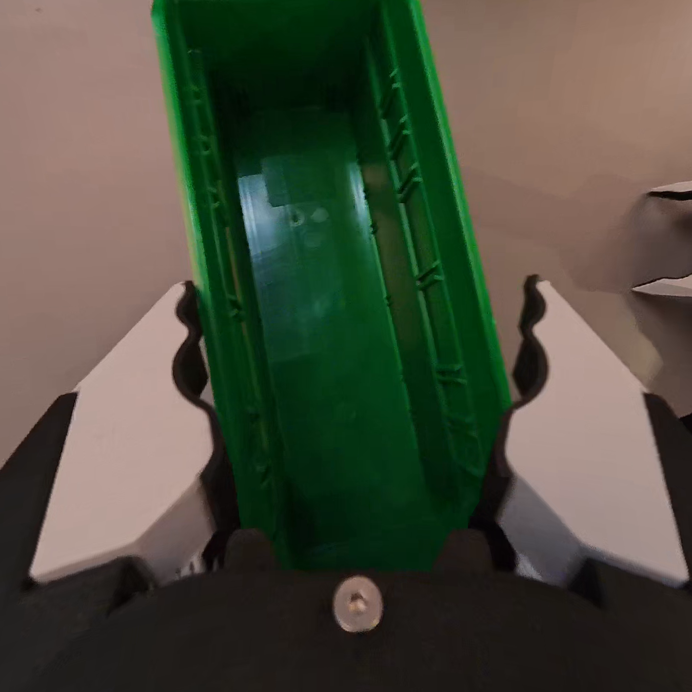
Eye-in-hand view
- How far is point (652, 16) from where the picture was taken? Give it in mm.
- Approximately 371mm.
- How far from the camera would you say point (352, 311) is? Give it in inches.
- Looks like 9.9in.
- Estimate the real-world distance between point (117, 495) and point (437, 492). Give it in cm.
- That's roughly 19.7cm.
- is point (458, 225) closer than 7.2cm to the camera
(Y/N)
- N
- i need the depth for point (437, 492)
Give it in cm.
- 23.5cm or so.
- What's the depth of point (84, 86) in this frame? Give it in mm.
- 311mm or so.
